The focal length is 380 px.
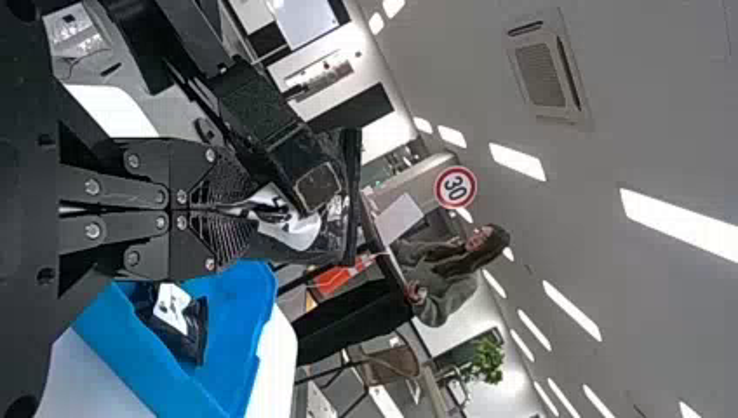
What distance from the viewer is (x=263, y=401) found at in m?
0.582

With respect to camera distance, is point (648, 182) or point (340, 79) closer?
point (648, 182)

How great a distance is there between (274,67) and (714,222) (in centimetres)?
648.5

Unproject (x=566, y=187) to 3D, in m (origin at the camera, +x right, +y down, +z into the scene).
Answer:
(1.881, -0.198, 3.681)

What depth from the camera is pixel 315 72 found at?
6.876m

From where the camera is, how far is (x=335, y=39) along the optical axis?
680.5 centimetres

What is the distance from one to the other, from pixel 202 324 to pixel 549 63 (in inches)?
128.51

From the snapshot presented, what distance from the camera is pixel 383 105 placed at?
7.264 m

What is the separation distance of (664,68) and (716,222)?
0.961 meters

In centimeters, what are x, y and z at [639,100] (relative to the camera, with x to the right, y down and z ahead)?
(169.4, -68.6, 238.9)

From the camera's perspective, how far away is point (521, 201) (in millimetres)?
4843

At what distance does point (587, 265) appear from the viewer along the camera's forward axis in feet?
13.398

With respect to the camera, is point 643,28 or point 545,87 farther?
point 545,87

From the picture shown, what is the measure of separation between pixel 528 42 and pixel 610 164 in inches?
46.88

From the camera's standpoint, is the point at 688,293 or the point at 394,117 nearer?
the point at 688,293

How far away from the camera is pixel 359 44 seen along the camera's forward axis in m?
6.896

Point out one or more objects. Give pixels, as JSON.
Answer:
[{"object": "white label", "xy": [291, 229]}]

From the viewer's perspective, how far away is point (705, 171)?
2198 mm
